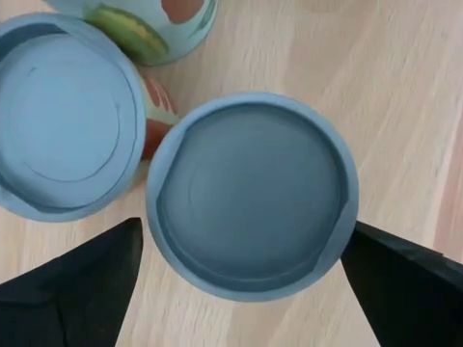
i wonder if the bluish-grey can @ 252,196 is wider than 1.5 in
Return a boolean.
True
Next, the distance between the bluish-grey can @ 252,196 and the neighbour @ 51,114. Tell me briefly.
Roughly 2.8 in.
